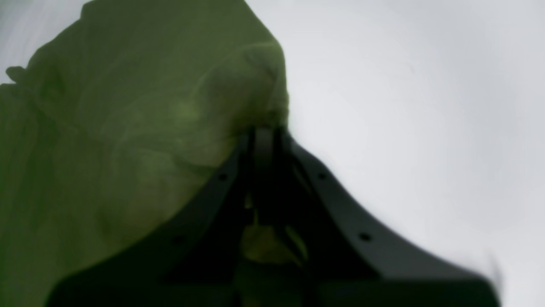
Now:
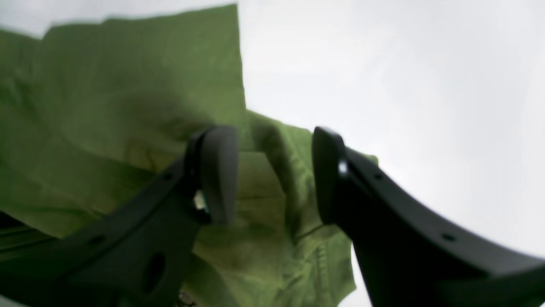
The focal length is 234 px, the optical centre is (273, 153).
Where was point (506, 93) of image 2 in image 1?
out of view
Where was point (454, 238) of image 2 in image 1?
on the gripper
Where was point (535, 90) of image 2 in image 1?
out of view
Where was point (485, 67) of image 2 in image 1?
out of view
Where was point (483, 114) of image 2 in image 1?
out of view
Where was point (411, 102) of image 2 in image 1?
out of view
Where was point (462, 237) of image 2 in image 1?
on the gripper
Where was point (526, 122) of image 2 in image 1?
out of view
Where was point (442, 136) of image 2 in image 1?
out of view
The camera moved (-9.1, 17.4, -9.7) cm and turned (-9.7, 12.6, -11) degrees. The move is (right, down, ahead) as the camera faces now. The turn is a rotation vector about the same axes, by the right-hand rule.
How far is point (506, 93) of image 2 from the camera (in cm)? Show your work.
Same point in image 1: out of view, so can't triangulate
Estimated depth ≈ 19.9 cm
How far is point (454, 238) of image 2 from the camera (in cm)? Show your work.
Same point in image 1: it moves with the camera, so can't triangulate
Estimated depth ≈ 5.3 cm
